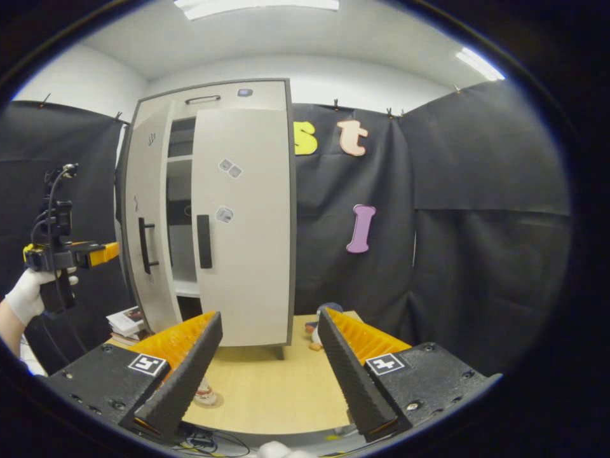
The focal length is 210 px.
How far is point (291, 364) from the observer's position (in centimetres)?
65.2

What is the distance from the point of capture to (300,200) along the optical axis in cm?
111.5

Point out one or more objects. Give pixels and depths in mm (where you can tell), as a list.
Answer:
- cabinet (215, 216): 478 mm
- coaster (210, 401)
- small penguin toy (315, 336)

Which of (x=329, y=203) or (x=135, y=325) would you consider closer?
(x=135, y=325)

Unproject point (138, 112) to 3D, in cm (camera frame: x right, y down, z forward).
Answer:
(-51.3, -45.5, 38.6)

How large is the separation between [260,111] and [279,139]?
0.12 m

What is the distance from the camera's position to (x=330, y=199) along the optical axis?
1129mm

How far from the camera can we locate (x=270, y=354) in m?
0.71

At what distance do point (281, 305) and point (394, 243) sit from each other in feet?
2.91

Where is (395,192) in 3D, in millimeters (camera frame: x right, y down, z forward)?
(565, -250, 1146)

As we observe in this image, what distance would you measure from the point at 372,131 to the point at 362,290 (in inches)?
44.41

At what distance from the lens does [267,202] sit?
1.683 ft

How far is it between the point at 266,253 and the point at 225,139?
36.6 centimetres

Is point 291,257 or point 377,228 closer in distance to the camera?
point 291,257

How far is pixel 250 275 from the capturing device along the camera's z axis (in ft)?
1.73

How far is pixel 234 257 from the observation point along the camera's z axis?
19.96 inches

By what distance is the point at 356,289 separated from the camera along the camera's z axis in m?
1.19

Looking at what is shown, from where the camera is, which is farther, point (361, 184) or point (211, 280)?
point (361, 184)
